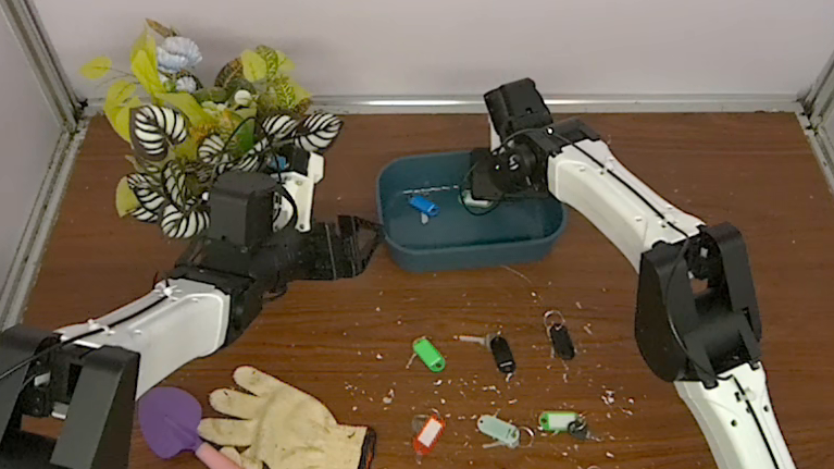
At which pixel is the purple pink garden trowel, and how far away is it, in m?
(172, 415), 0.902 m
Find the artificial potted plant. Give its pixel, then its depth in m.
(185, 121), 0.867 m
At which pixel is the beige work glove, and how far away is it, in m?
(281, 437), 0.898 m
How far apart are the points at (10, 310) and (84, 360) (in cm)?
63.0
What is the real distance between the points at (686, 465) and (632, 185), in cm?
35.3
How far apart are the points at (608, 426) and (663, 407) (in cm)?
7.2
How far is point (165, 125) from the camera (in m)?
0.854
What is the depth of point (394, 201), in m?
1.110
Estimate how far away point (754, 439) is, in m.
0.681
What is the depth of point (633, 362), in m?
0.961
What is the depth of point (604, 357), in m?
0.972
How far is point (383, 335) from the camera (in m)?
0.991
